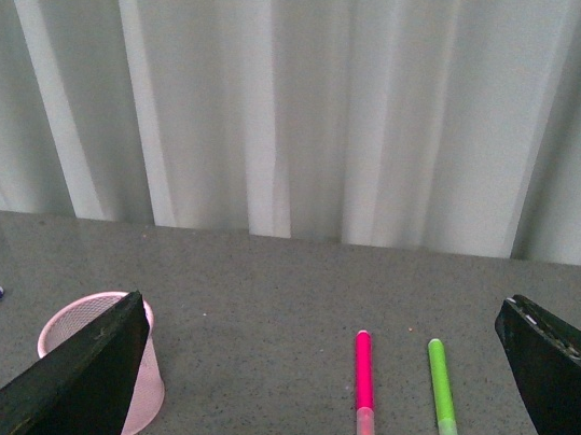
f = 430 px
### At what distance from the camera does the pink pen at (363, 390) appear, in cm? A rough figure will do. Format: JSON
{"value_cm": 41}

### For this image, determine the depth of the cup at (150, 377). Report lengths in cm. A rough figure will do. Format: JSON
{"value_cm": 38}

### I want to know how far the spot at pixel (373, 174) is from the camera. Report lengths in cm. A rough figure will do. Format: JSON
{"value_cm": 59}

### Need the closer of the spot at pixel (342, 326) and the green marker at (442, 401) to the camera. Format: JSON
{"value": "green marker at (442, 401)"}

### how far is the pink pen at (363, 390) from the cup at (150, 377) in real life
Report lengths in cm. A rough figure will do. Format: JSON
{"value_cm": 20}

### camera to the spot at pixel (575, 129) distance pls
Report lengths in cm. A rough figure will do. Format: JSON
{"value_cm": 54}

